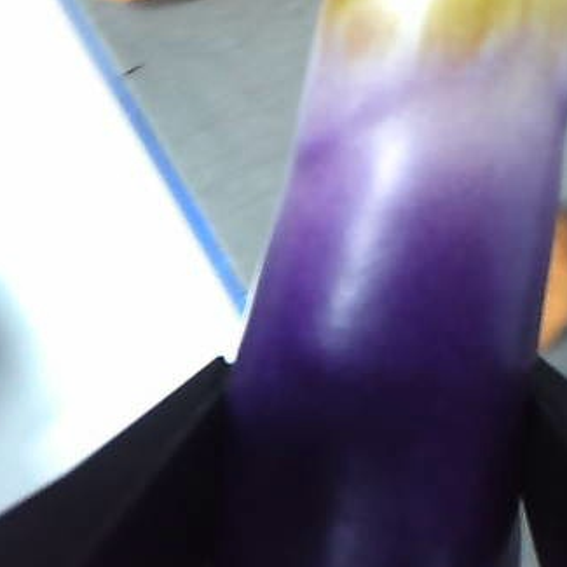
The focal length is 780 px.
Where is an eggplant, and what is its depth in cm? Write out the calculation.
Location: (409, 280)
Opposite edges: (289, 178), (555, 211)
Size in pixels = sqrt((555 - 289)**2 + (211 - 178)**2) = 268 px
True size ~ 3.5 cm
Depth = focal length * true size / size in pixels = 780 * 3.5 / 268 = 10.2 cm
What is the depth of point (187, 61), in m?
0.37
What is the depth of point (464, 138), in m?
0.10
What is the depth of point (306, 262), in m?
0.10
